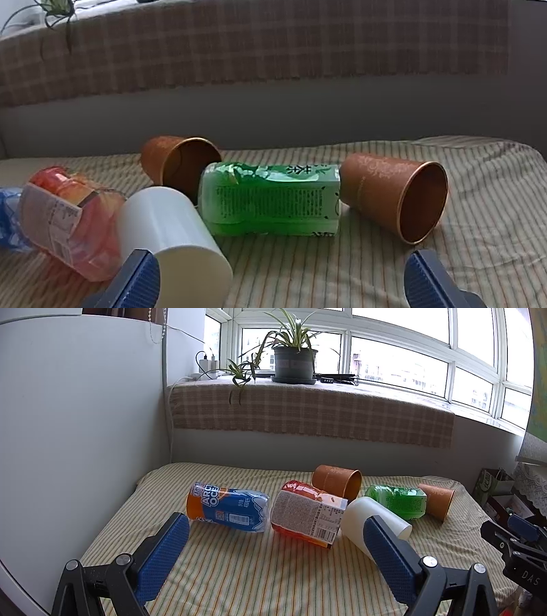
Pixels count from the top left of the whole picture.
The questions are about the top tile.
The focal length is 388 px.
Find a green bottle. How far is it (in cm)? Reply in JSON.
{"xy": [271, 202], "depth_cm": 30.9}
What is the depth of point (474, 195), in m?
0.354
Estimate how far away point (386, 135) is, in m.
0.579
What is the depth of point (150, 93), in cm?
57.6
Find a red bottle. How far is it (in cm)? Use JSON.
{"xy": [71, 218], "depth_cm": 25.6}
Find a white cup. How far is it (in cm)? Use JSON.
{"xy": [177, 255], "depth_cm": 22.8}
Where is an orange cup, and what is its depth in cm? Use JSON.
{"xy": [397, 196], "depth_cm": 28.4}
